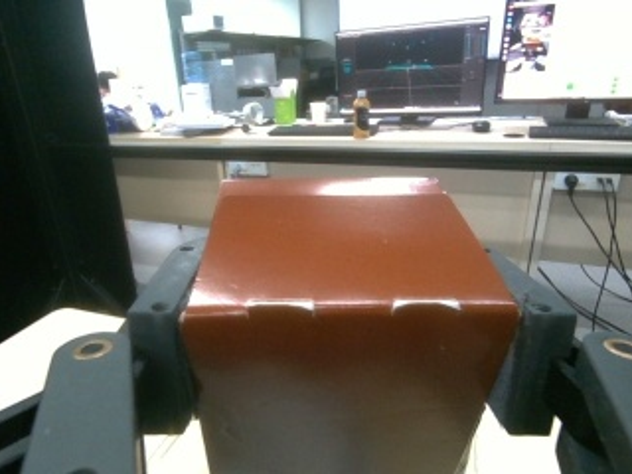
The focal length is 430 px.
[request] Let me know the depth of the surface at x=97, y=166. Measure in feet.
[reply] 4.5 feet
[request] Checking: how far is the surface at x=93, y=85 from my camera right now, in feet?
[reply] 4.1 feet
[request] Distance, the surface at x=97, y=166 to the surface at x=8, y=318, in feet?
[reply] 2.0 feet
[request] Give the depth of the surface at x=202, y=133 relative to the camera. Measure in feet.
[reply] 5.7 feet
